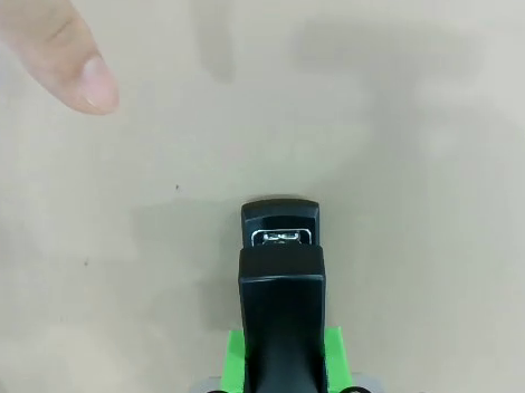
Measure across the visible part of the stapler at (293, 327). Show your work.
True span ≈ 2.5 cm
Opposite edges: (243, 329), (324, 326)
Span in the image = √((324 − 243)² + (329 − 326)²) = 81 px
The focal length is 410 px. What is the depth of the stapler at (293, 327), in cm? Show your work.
Depth = focal length × true span / span in the image = 410 × 2.5 / 81 = 12.7 cm
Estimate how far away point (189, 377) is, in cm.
20.4
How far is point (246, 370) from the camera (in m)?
0.12
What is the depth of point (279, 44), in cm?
15.1
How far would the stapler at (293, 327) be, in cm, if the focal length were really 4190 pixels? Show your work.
Depth = focal length × true span / span in the image = 4190 × 2.5 / 81 = 129.3 cm
